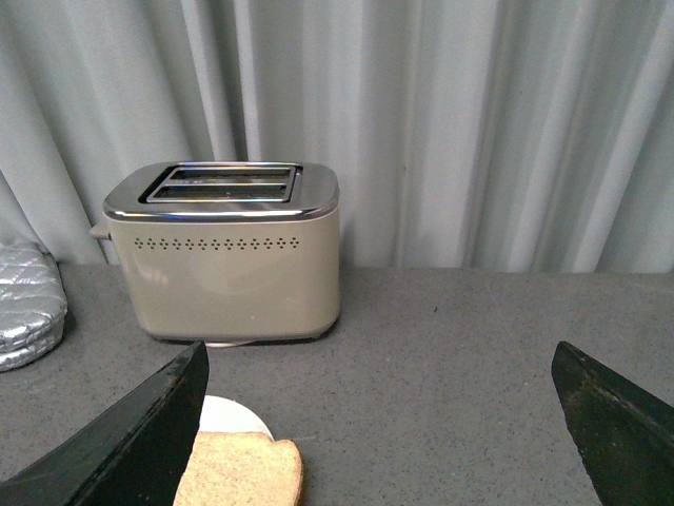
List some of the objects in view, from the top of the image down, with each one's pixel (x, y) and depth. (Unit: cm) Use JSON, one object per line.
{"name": "white curtain", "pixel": [507, 135], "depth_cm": 59.4}
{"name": "beige toaster", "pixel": [223, 253], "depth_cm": 43.5}
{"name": "silver foil package", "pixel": [33, 299], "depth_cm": 51.9}
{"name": "white plate", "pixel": [219, 414], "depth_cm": 41.2}
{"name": "bread slice", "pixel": [222, 469], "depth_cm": 35.1}

